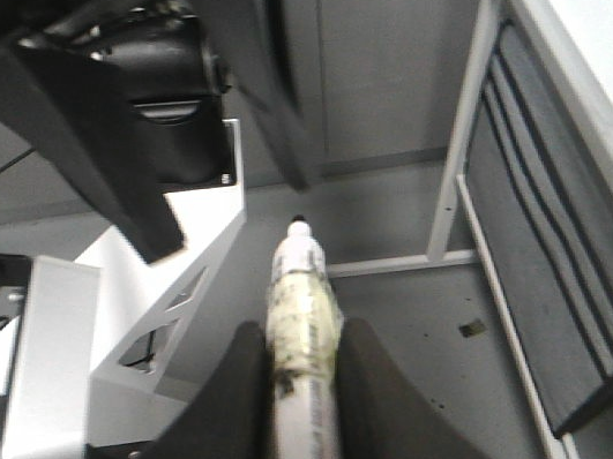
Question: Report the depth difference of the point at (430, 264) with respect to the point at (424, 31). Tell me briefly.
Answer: Something like 20.2cm.

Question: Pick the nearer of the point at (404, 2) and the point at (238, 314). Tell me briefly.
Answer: The point at (404, 2) is the nearer one.

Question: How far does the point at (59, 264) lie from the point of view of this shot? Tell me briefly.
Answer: 20.5cm from the camera.

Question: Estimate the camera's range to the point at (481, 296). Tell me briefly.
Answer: Roughly 123.4cm.

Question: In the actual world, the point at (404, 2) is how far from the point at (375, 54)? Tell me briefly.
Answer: About 12.0cm.

